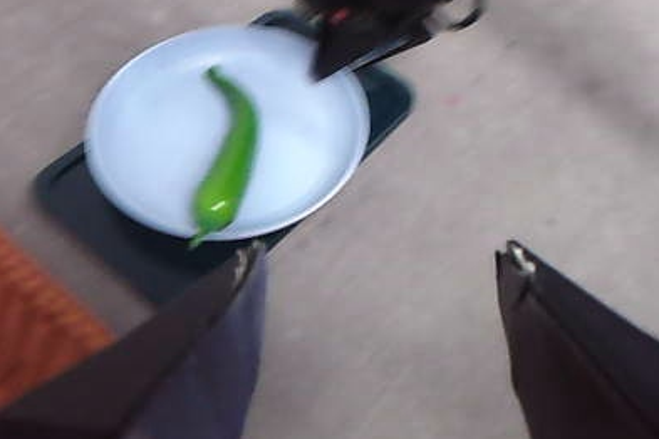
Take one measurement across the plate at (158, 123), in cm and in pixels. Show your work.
Actual size ≈ 20.9 cm
Edges: (86, 132), (368, 132)
Size in the image = 368 - 86 = 282 px
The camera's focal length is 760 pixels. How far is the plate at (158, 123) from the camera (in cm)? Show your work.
Depth = focal length · actual size / size in the image = 760 · 20.9 / 282 = 56.3 cm
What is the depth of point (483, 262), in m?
0.542
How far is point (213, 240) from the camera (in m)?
0.531
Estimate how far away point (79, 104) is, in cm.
60.7
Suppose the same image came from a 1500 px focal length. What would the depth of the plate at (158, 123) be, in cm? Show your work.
Depth = focal length · actual size / size in the image = 1500 · 20.9 / 282 = 111.2 cm
